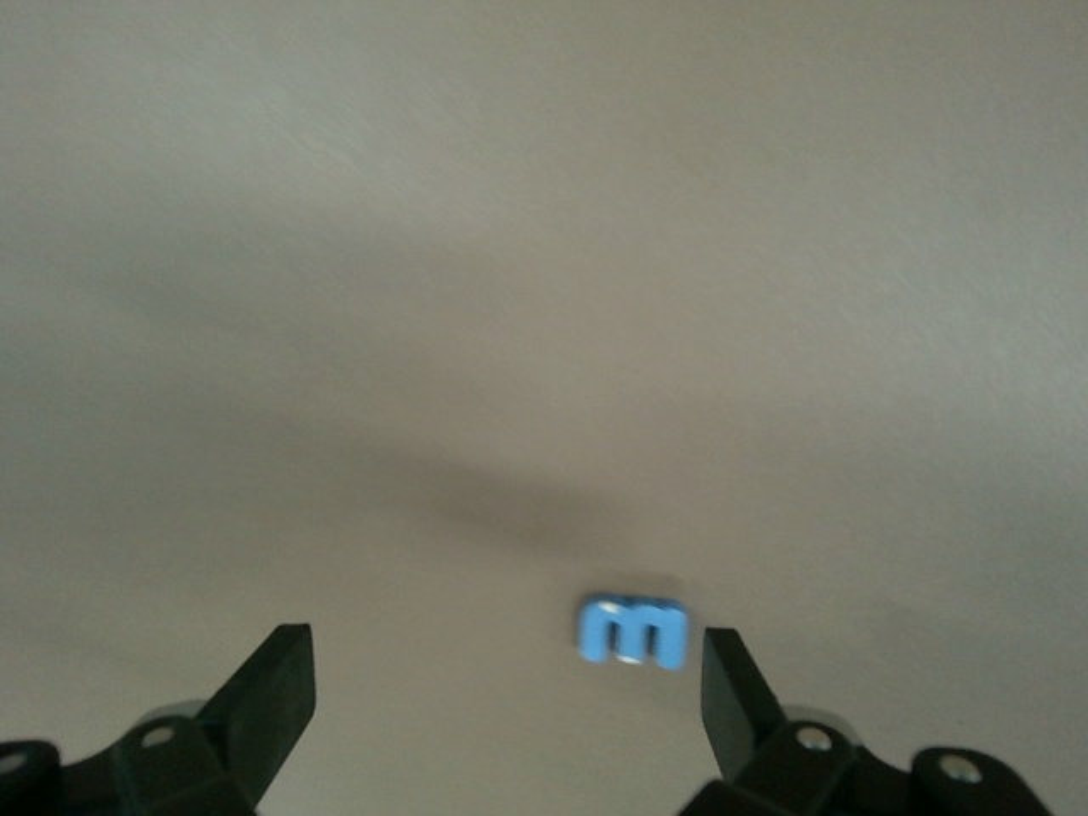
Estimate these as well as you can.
> Check whether the small blue letter located at [614, 619] measures more than 6 cm from side to side.
no
> I'm curious how long the small blue letter located at [614, 619] is. I need it in cm. No need to be exact.
4 cm
> Estimate how far from the lens the small blue letter located at [614, 619] is. I need it in cm. No need to be exact.
24 cm
